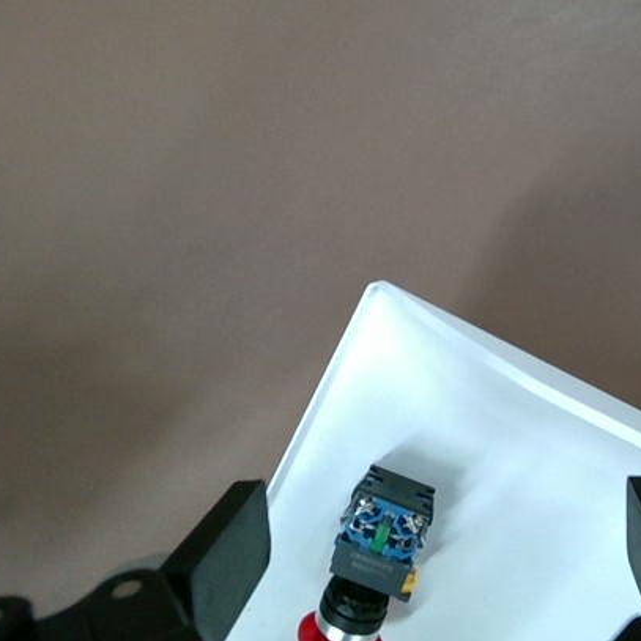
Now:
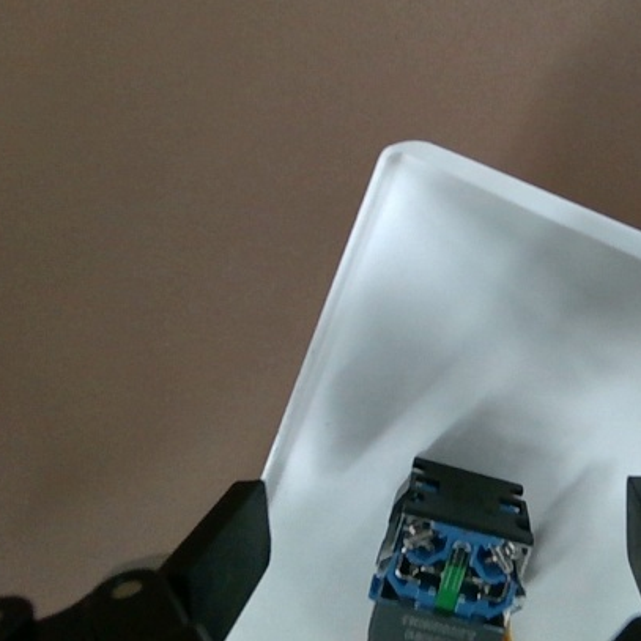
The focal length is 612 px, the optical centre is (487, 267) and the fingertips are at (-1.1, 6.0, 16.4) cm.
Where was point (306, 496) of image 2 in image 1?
[302, 483]
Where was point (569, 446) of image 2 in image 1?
[470, 467]
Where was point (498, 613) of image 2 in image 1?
[407, 557]
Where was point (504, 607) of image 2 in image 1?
[411, 553]
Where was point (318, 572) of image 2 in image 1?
[305, 531]
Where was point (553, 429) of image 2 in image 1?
[458, 454]
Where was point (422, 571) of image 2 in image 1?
[366, 527]
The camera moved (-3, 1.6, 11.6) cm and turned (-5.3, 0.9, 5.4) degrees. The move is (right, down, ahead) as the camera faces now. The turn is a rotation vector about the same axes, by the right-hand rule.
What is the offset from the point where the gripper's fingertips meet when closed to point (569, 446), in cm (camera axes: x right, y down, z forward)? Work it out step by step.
Same point in image 1: (470, 467)
Lens distortion: small
Without the rotation = (470, 467) rotated by (5.3, -0.9, -5.4) degrees = (477, 407)
Parallax in x = 477 − 569 = -92 px
Pixels from centre = 477 − 487 = -10 px
Depth = (focal length × move right − pixels from centre × move ahead) / parallax = (612 × (-3) − (-10) × 11.6) / (-92) = (-1836 − (-116)) / (-92) = -1720 / (-92) = 18.7 cm
Right of the camera = (x − centre x) × depth / focal length = (569 − 487) × 18.7 / 612 = 2.5 cm
Down from the camera = (y − centre y) × depth / focal length = (446 − 267) × 18.7 / 612 = 5.5 cm
Offset = (right, down, depth) − fingertips = (2.5, 5.5, 18.7) − (-1.1, 6.0, 16.4) = (3.6, -0.5, 2.3) cm
Between the fingers? no
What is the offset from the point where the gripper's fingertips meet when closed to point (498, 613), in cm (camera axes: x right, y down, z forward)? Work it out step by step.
Same point in image 1: (407, 557)
Lens distortion: small
Without the rotation = (407, 557) rotated by (5.3, -0.9, -5.4) degrees = (425, 497)
Parallax in y = 497 − 613 = -116 px
Pixels from centre = 497 − 267 = 230 px
Depth = (focal length × move down − pixels from centre × move ahead) / parallax = (612 × 1.6 − 230 × 11.6) / (-116) = (979.2 − 2668) / (-116) = -1688.8 / (-116) = 14.6 cm
Right of the camera ≈ 0.3 cm
Down from the camera ≈ 8.4 cm
Offset = (right, down, depth) − fingertips = (0.3, 8.4, 14.6) − (-1.1, 6.0, 16.4) = (1.4, 2.4, -1.8) cm
Between the fingers? no
